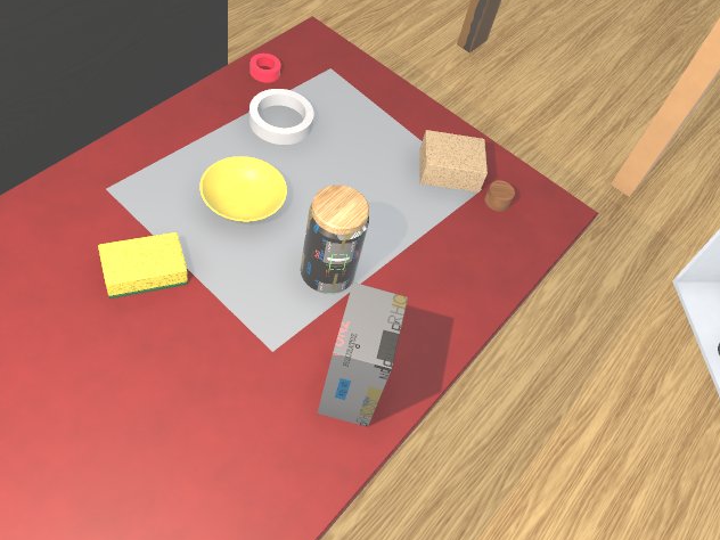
Checking: how far is the spot at <402, 182> from the sponge at <142, 264>? (in inches) Answer: About 16.6 inches.
How far is the cylinder at <499, 195> away from the spot at <247, 34>? (in inches) Answer: About 65.7 inches.
Along the viewing direction, how far away is the cylinder at <499, 195>? (in inches) Answer: About 44.3 inches.
How far does the camera sit from the sponge at <142, 264>? (in inches) Answer: About 37.1 inches.
Distance from camera to the spot at <518, 142>: does it exceed 70 inches? True or false? Answer: True.
The spot at <449, 160> from the spot at <518, 142>, distance? (in inches) Answer: About 54.8 inches.
how far away is the spot at <269, 81> from the spot at <500, 57>
(in inches) Answer: About 65.9 inches.
From where this photo was taken, how far away is the spot at <269, 81>? (in inches) Answer: About 48.3 inches.
